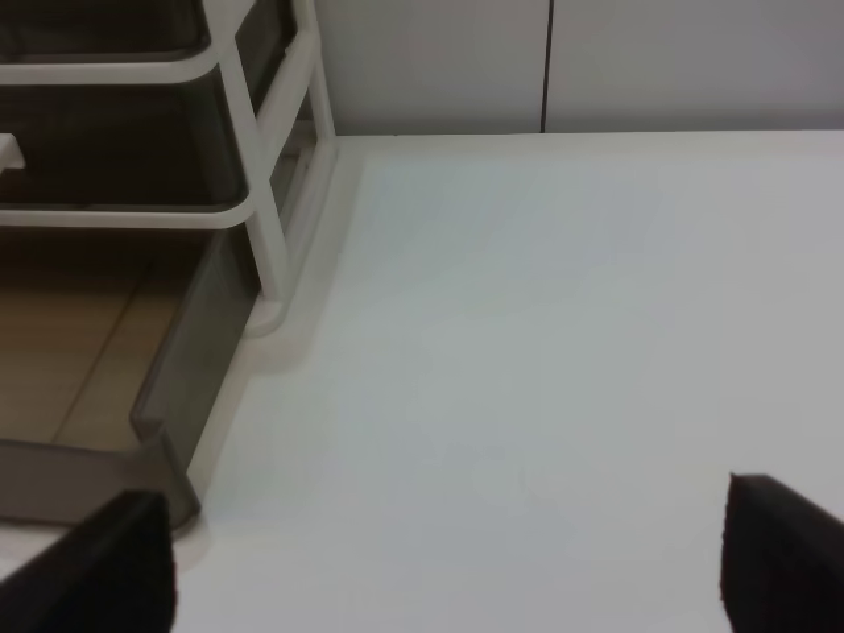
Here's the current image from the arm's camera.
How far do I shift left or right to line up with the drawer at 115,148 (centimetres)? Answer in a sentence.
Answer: The sideways correction needed to align the end effector with the drawer at 115,148 is 14.6cm to the left.
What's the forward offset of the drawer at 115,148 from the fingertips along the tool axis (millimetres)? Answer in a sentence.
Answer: The forward distance from the fingertips along the approach axis to the drawer at 115,148 is 281mm.
